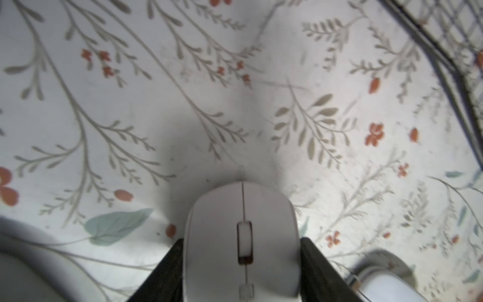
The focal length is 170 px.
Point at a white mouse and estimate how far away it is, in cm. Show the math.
Pixel: (232, 266)
Opposite edges: (184, 241), (299, 241)
Size in the image = 299 - 184 = 115 px
Real size ≈ 5.3 cm
Depth = focal length × real size / size in the image = 170 × 5.3 / 115 = 7.8 cm
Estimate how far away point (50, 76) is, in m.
0.069
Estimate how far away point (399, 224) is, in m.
0.149
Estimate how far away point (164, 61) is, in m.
0.078
